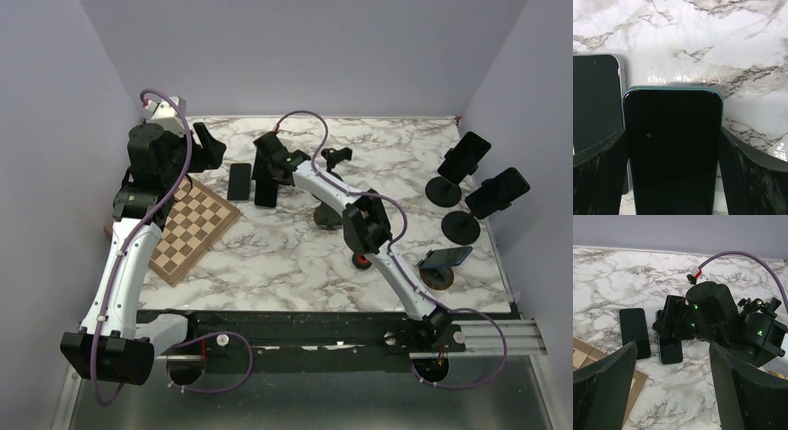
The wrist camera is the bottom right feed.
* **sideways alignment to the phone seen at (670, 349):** 21 millimeters left
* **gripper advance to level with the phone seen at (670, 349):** 177 millimeters
